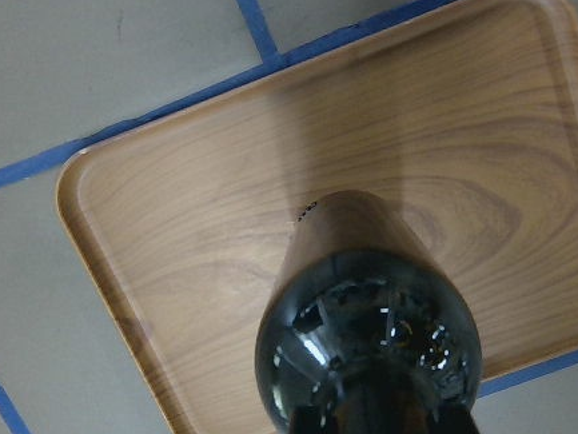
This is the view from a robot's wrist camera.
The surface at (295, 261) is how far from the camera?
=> ~9.2in
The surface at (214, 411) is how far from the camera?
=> ~16.0in
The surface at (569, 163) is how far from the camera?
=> ~14.0in
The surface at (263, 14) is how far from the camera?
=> ~13.5in
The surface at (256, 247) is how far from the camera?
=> ~14.8in
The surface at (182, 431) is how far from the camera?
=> ~16.0in
